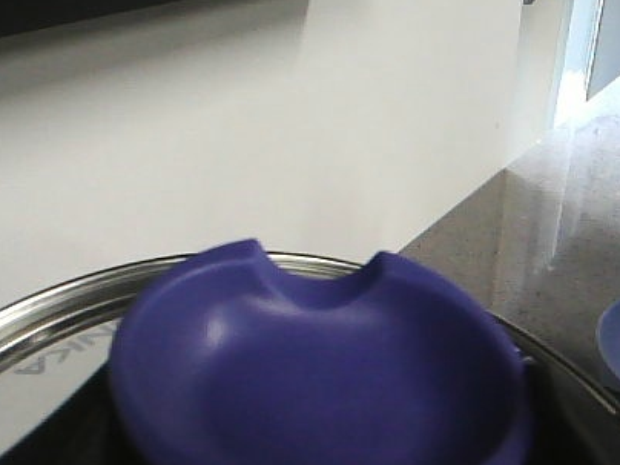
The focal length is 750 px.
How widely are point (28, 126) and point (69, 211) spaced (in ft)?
0.17

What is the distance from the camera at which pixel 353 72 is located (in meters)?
0.57

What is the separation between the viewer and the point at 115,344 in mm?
106

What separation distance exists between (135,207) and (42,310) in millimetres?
256

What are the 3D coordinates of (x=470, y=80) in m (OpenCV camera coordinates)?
(0.162, -0.154, 0.754)

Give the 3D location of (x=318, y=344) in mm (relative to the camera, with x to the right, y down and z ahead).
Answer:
(1, 17, 116)

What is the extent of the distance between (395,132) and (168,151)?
0.891 feet

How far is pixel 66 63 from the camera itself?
36.5cm

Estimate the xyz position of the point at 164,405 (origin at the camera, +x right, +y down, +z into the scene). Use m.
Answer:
(-0.019, 0.023, 0.102)

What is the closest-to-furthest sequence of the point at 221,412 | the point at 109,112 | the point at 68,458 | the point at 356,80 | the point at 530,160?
the point at 68,458 → the point at 221,412 → the point at 109,112 → the point at 356,80 → the point at 530,160

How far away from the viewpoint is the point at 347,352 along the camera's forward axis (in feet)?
0.38

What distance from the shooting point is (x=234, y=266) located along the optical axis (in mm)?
120

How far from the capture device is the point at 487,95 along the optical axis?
80.4 cm

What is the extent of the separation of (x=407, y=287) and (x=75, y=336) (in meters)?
0.09

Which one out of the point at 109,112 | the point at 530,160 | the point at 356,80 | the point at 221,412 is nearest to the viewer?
the point at 221,412

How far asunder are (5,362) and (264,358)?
0.08 meters

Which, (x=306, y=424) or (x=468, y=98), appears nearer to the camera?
(x=306, y=424)

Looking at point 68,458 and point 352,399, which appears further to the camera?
point 352,399

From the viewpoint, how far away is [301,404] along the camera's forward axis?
0.352 ft

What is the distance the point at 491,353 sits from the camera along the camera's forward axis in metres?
0.11

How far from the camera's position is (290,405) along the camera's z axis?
0.350 ft

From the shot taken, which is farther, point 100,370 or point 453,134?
point 453,134

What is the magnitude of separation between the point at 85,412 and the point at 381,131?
56.1 cm
